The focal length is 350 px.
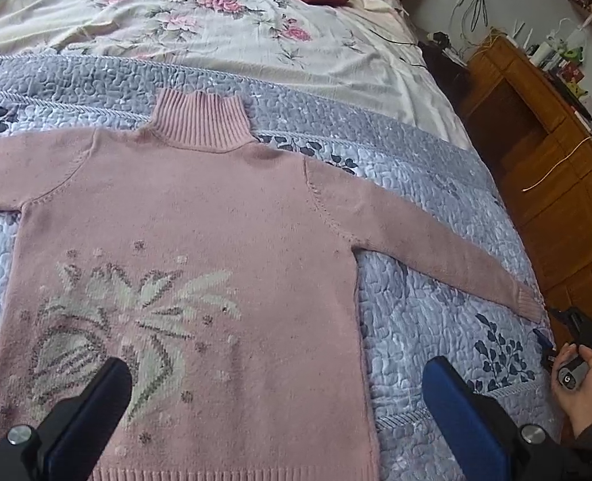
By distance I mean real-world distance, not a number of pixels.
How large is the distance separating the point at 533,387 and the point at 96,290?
70.3cm

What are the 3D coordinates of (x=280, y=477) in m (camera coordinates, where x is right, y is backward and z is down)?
(-0.013, -0.313, 0.249)

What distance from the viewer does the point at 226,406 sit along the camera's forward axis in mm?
331

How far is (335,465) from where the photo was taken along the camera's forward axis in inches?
13.25

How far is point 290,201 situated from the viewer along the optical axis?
521 millimetres

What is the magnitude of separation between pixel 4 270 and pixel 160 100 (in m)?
0.41

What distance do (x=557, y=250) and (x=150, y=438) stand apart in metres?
1.81

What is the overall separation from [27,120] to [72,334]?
0.38m

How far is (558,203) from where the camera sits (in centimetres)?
140.0

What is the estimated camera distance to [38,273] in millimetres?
310

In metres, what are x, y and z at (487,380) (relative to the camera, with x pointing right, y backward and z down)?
(0.312, -0.475, 0.218)

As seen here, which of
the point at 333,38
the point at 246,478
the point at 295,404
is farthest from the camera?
the point at 333,38

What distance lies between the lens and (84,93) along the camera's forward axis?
19.87 inches

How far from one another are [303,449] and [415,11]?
2.29 meters

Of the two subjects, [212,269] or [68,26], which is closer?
[212,269]

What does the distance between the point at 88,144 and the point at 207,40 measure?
0.44 meters

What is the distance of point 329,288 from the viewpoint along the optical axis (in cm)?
44.9

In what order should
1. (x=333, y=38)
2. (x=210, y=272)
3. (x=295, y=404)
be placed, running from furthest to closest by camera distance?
(x=333, y=38) → (x=210, y=272) → (x=295, y=404)

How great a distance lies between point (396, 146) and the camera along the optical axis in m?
0.73

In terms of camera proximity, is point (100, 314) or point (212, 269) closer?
point (100, 314)

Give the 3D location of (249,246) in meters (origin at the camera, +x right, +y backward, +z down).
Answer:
(-0.060, -0.454, 0.007)

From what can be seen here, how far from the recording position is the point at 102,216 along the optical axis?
0.40 m

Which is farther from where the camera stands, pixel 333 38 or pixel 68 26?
pixel 333 38
